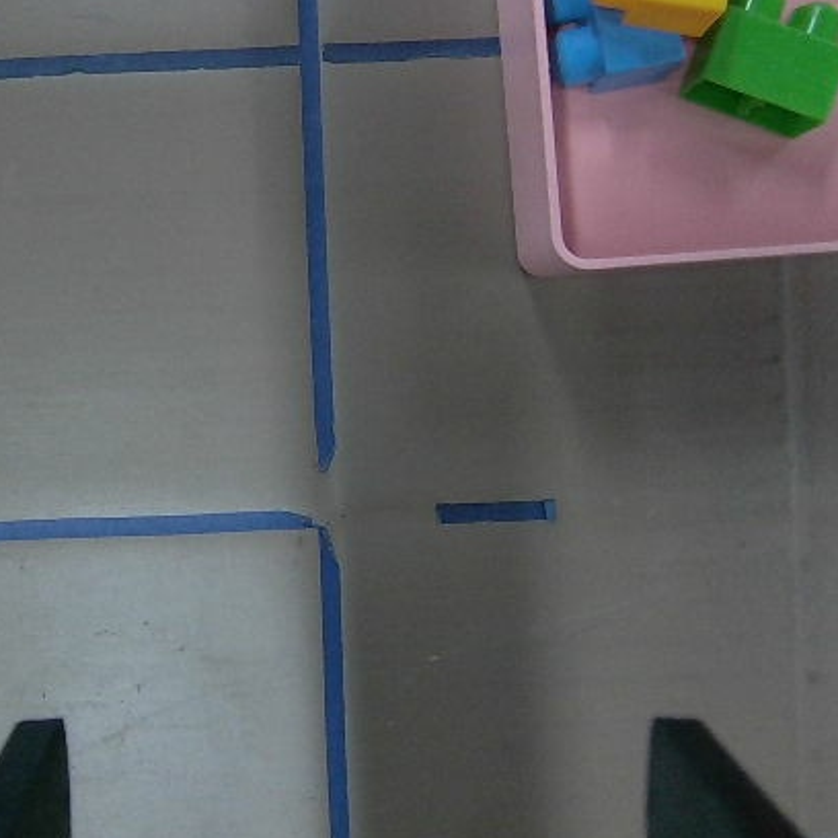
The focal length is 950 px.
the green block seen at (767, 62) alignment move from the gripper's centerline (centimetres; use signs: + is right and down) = [21.0, -17.9]
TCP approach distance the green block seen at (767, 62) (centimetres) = 31.2
